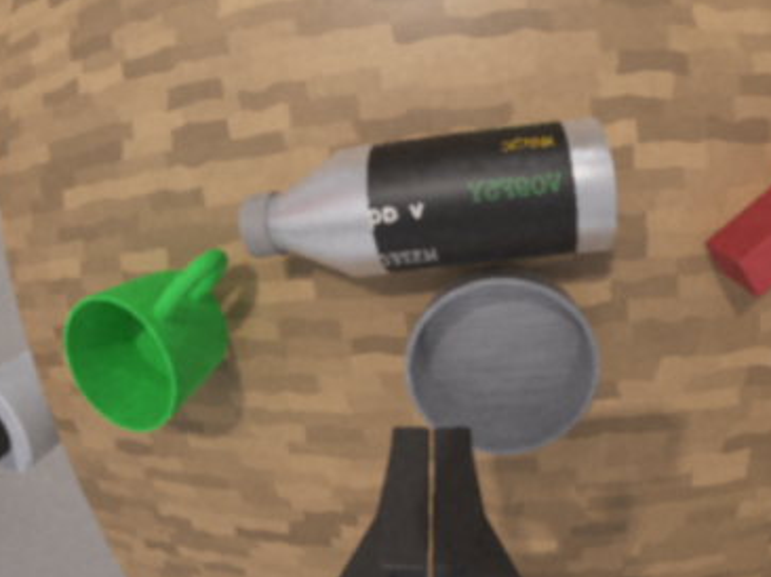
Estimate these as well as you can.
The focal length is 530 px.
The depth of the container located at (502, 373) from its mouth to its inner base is 3.3 centimeters.
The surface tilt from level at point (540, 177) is 16°.
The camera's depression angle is 69°.
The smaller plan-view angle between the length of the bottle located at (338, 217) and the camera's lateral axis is 9°.
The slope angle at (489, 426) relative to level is 85°.
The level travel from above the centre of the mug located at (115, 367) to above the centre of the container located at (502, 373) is 18.8 centimeters.
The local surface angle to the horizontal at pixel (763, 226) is 89°.
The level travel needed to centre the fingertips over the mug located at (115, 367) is 17.2 centimeters.
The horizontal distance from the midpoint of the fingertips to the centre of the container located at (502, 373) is 3.3 centimeters.
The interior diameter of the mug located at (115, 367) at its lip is 7.1 centimeters.
